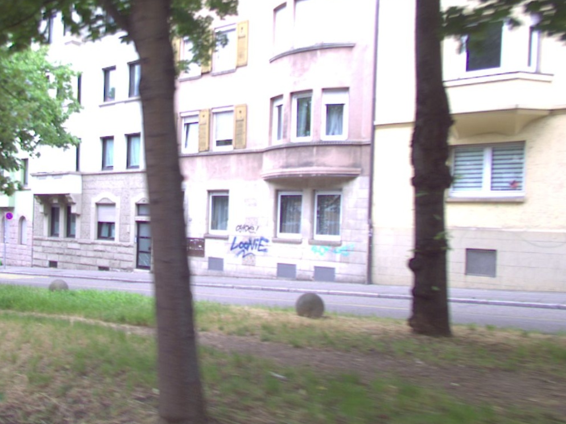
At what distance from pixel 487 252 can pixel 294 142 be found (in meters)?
6.85

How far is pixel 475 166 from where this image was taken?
59.1 feet

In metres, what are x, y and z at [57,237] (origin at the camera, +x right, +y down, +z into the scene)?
(-11.77, 1.29, 28.20)

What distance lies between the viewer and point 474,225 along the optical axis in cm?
1765

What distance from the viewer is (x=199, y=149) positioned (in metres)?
22.7

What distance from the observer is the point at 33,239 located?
94.5 feet

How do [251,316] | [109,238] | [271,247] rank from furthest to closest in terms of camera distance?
[109,238] → [271,247] → [251,316]

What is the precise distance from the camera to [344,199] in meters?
25.0

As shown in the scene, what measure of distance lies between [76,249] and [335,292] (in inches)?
599

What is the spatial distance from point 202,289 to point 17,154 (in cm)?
1053

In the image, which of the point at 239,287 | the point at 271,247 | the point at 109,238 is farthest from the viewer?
the point at 109,238

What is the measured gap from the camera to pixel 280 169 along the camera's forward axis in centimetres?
2019

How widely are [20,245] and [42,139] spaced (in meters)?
17.9

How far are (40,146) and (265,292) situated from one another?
7982 mm

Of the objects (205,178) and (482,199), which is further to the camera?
(205,178)

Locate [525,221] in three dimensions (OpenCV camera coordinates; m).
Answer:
(6.39, 0.27, 16.96)

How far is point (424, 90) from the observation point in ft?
25.8

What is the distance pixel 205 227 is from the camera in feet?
74.4

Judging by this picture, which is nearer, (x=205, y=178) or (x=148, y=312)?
(x=148, y=312)

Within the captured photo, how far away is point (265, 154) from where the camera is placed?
21180 mm

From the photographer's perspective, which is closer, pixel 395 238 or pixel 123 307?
pixel 123 307

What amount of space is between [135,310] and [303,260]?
11.5m

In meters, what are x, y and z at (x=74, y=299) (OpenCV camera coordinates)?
(-4.42, 1.81, 11.51)
